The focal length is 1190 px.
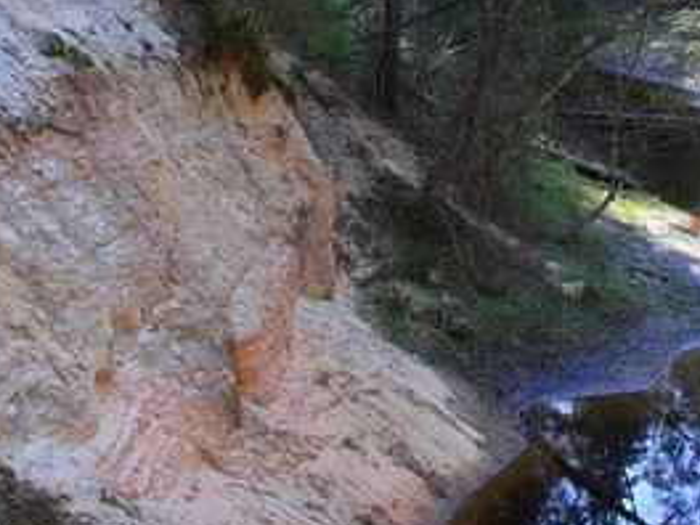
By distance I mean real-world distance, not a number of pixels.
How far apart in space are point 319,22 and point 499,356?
212 inches

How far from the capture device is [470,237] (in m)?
15.8

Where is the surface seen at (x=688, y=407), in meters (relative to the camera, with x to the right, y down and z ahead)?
(4.07, 1.74, 14.09)

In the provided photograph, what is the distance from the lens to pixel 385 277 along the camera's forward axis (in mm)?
15028

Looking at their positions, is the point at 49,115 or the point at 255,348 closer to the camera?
the point at 49,115

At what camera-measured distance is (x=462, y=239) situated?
15.8m

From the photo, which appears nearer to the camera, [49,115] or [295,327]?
[49,115]

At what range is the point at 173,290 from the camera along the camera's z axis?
9740mm

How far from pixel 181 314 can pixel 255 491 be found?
4.96ft

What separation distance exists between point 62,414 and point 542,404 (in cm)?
728

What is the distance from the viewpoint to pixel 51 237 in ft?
28.5

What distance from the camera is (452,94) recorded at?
17769mm

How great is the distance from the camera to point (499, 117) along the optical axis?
52.1 feet

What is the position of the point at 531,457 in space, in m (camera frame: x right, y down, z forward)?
(1.95, 2.06, 12.69)

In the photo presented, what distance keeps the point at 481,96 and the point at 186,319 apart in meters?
6.93

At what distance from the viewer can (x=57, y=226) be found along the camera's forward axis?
8767 millimetres

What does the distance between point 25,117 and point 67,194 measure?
636 mm

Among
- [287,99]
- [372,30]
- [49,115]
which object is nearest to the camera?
[49,115]

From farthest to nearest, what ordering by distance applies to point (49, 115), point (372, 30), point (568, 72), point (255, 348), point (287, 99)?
1. point (372, 30)
2. point (568, 72)
3. point (287, 99)
4. point (255, 348)
5. point (49, 115)

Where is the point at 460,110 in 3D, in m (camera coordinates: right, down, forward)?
(1.47, -2.03, 15.63)

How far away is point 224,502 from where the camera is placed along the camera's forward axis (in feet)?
30.0

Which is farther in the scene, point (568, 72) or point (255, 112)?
point (568, 72)

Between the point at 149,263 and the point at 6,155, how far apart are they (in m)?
1.50
